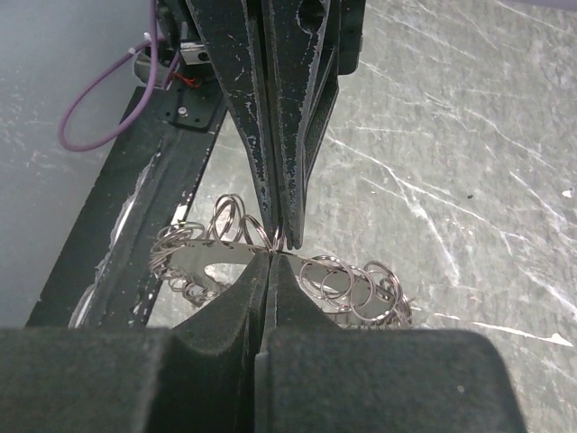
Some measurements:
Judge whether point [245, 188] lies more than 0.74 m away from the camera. No
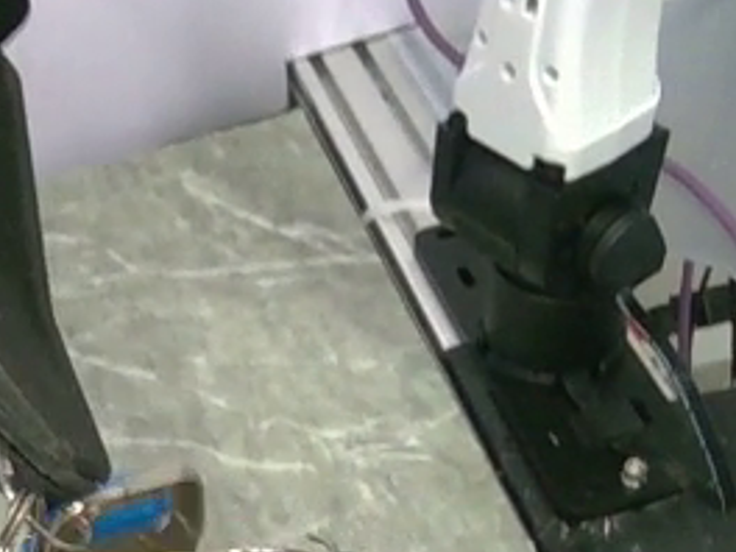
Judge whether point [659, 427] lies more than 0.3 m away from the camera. Yes
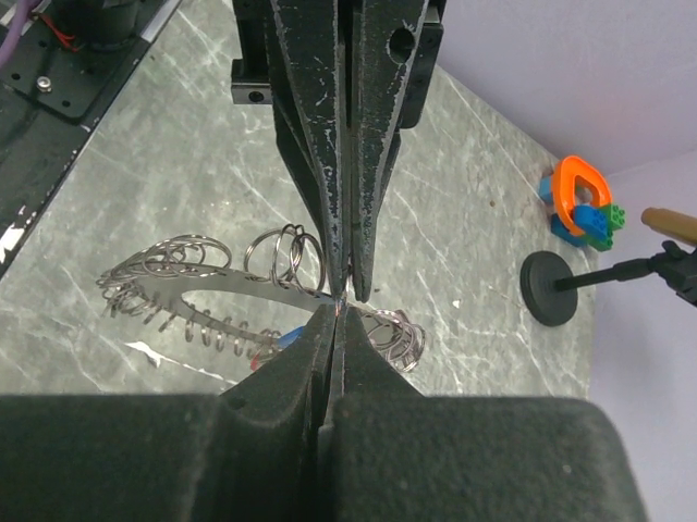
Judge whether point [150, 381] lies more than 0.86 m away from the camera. No
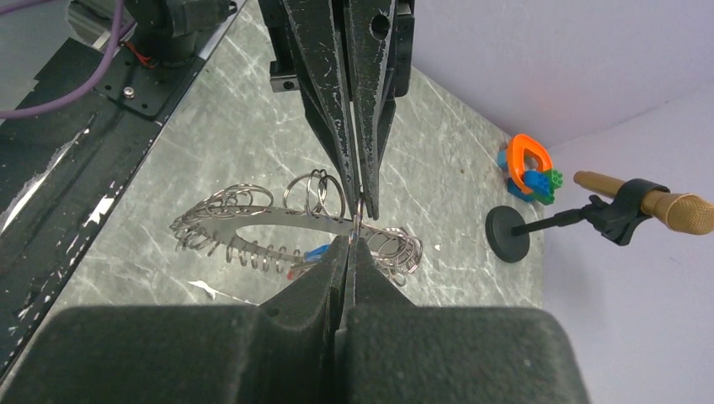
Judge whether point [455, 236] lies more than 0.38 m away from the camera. Yes
